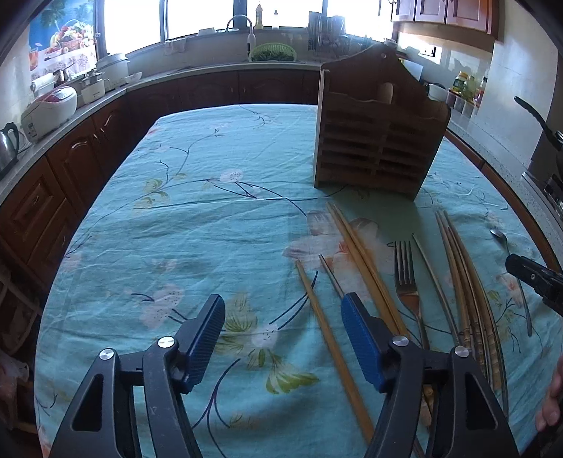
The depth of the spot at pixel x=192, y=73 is 93.9 cm.
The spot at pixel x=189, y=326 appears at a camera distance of 8.1 cm.
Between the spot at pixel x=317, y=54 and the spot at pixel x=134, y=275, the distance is 167.8 cm.
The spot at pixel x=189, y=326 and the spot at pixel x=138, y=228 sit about 17.4 cm from each other.
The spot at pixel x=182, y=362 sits 6.4 cm from the camera.
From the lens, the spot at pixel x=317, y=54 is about 123.4 cm away.
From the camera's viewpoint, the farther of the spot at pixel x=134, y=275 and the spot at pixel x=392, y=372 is the spot at pixel x=134, y=275.
